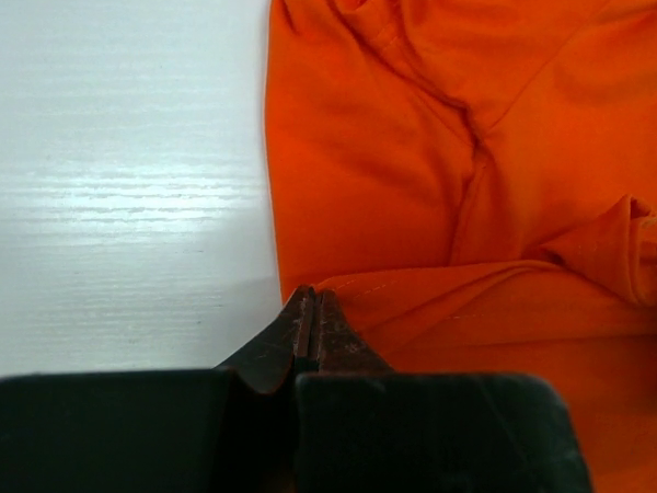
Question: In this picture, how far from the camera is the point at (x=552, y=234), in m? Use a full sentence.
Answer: The estimated depth of the point at (x=552, y=234) from the camera is 0.194m.

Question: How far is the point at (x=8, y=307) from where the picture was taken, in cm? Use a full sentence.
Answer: Along the camera's viewing axis, the point at (x=8, y=307) is 17.1cm out.

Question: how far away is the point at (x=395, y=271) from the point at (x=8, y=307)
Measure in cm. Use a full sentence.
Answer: The straight-line distance between the point at (x=8, y=307) and the point at (x=395, y=271) is 15.7cm.

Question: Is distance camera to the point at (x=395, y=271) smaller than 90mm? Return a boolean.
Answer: False

